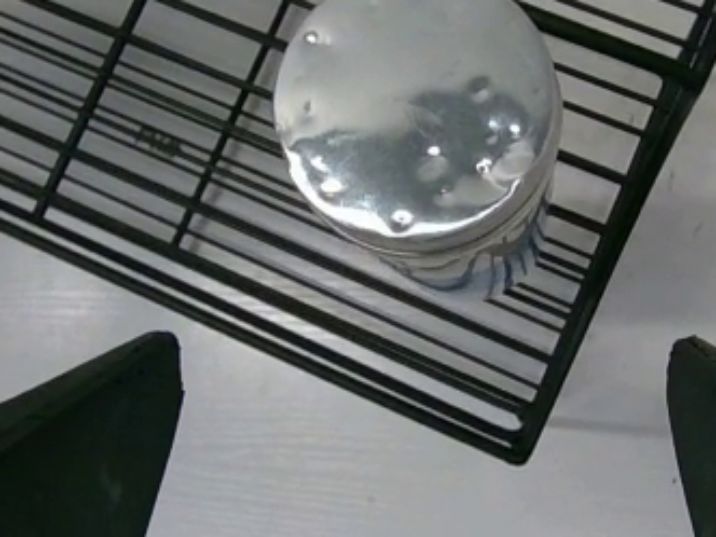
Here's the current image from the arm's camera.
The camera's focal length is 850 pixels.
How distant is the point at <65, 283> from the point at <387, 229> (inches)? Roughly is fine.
Approximately 15 in.
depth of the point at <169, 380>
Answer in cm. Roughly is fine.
Maybe 15 cm.
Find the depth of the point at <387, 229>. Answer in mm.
Roughly 164 mm.
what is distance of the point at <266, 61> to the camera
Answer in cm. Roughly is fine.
That's 48 cm.
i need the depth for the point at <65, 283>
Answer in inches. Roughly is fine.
That's 20 in.
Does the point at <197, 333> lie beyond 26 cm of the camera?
Yes
